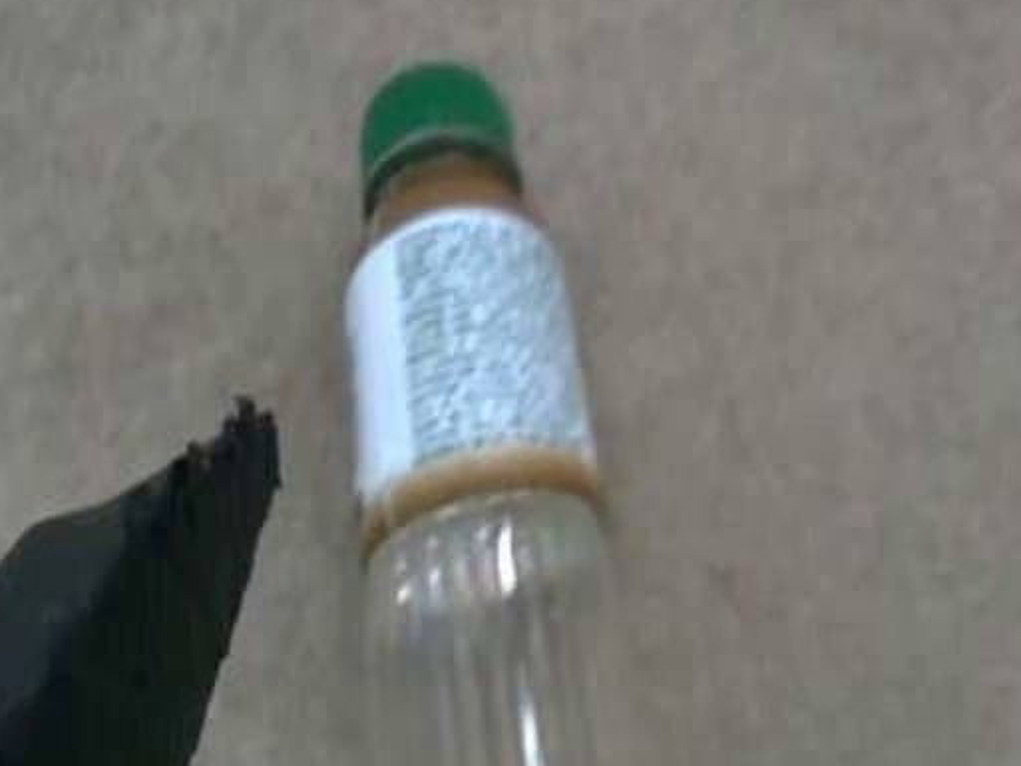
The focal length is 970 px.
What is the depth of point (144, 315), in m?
0.278
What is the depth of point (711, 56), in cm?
27.9
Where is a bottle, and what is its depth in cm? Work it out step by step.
Position in the image: (480, 534)
Edges: (365, 574), (605, 560)
Size in the image = √((605 - 365)² + (574 - 560)²) = 240 px
Actual size ≈ 4.9 cm
Depth = focal length × actual size / size in the image = 970 × 4.9 / 240 = 19.8 cm
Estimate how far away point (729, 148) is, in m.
0.268
